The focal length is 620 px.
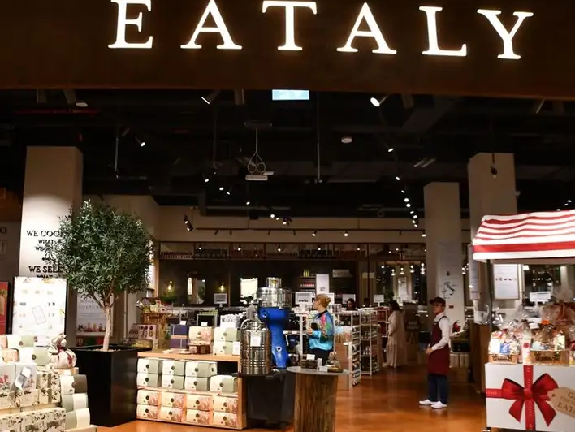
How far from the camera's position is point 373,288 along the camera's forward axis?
1817cm

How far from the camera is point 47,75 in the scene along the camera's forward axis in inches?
113

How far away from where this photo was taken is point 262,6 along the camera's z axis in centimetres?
297

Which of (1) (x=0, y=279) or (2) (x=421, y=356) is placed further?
(2) (x=421, y=356)

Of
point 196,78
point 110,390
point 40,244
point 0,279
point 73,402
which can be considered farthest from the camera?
point 0,279

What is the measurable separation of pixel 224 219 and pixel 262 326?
10817 millimetres

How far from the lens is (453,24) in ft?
9.97

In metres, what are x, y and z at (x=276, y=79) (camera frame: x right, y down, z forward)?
(-0.05, -0.65, 2.92)

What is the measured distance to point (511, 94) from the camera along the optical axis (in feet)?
9.96

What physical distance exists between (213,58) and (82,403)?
4.36m

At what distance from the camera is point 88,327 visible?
11.3 m

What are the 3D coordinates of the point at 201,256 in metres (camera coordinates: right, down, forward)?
(-2.47, 1.15, 17.51)

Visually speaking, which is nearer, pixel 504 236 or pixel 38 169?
pixel 504 236

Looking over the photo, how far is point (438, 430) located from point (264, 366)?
2.16 metres

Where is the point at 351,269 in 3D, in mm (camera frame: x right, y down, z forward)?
(1873, 1567, 18158)

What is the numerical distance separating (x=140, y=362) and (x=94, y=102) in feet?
10.7

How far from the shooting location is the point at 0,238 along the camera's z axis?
12698mm

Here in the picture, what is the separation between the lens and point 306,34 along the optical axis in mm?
2952

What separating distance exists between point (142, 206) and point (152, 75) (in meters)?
12.4

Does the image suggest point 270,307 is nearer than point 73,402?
No

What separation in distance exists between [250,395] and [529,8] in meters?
5.32

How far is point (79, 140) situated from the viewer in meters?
9.47

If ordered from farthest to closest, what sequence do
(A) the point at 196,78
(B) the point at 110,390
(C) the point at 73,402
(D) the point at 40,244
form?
1. (D) the point at 40,244
2. (B) the point at 110,390
3. (C) the point at 73,402
4. (A) the point at 196,78
